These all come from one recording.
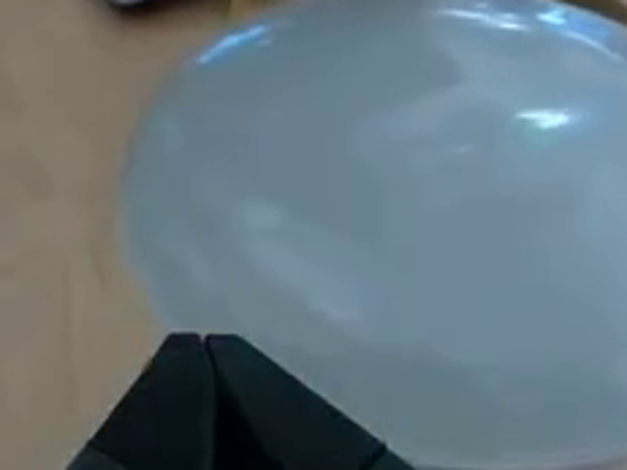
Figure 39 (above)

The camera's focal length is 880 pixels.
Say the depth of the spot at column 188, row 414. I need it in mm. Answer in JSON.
{"value_mm": 80}
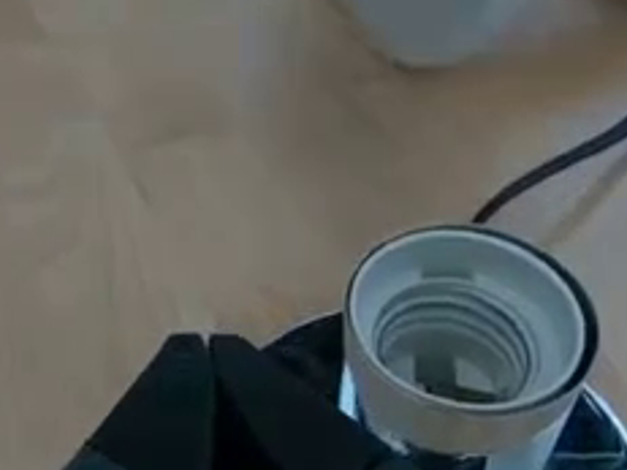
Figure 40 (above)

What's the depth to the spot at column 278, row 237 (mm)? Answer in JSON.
{"value_mm": 274}
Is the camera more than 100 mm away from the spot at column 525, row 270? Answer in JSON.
{"value": true}
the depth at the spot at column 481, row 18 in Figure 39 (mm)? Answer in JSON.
{"value_mm": 161}
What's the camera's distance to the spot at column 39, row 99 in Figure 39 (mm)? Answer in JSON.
{"value_mm": 390}
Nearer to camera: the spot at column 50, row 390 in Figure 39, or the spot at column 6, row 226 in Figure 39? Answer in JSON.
{"value": "spot at column 50, row 390 in Figure 39"}
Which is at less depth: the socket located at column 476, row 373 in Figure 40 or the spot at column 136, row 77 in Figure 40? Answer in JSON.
{"value": "socket located at column 476, row 373 in Figure 40"}
